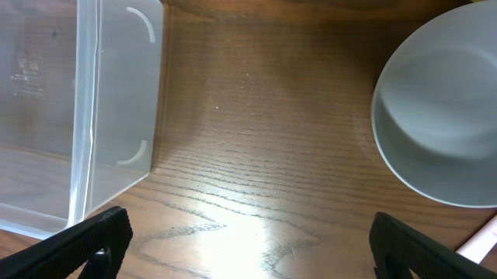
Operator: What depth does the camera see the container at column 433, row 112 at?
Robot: 7.4 in.
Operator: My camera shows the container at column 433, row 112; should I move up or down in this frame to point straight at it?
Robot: Up.
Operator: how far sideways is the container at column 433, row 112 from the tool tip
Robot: 5.6 in to the right.
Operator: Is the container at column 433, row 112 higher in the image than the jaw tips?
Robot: Yes.
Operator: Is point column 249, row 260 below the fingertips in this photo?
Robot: Yes.
